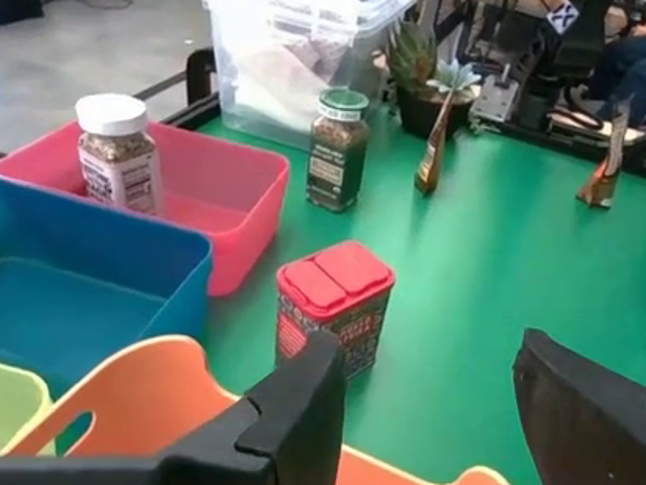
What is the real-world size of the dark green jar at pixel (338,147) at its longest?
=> 11.9 centimetres
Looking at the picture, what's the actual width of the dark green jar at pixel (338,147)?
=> 5.3 centimetres
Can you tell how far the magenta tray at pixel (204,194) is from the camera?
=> 50.0 centimetres
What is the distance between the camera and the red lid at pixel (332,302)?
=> 29.8 centimetres
